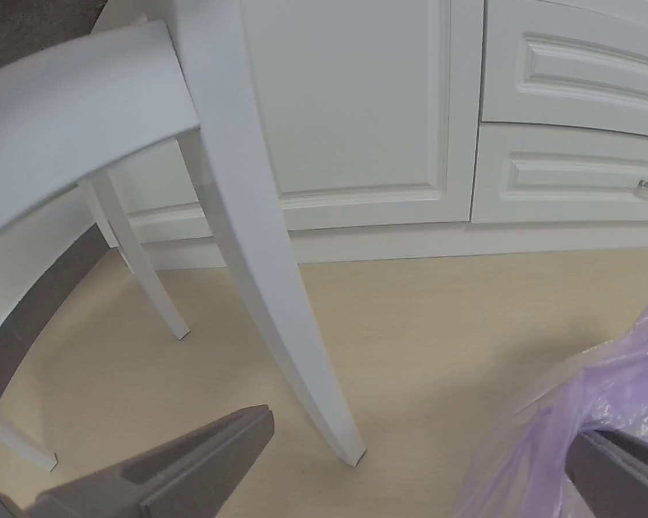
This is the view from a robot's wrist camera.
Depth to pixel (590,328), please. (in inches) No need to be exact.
13

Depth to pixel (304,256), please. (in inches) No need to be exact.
24

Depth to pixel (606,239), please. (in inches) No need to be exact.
17

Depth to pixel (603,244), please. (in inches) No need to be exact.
18

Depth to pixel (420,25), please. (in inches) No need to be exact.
13

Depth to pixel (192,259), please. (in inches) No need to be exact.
26

